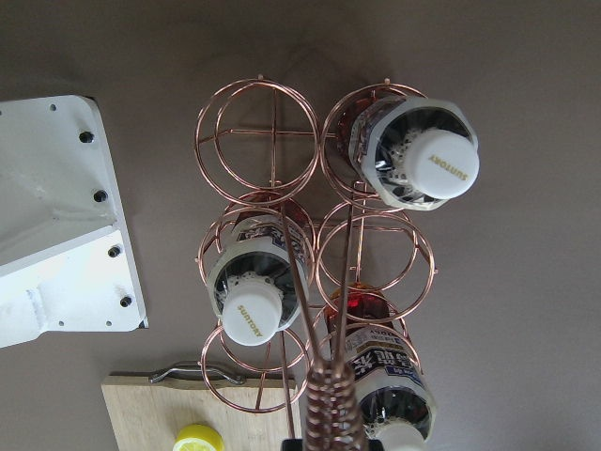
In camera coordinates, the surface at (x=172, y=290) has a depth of 49 centimeters.
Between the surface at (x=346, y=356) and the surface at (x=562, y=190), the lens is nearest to the surface at (x=346, y=356).
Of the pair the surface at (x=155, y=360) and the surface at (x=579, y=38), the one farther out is the surface at (x=155, y=360).
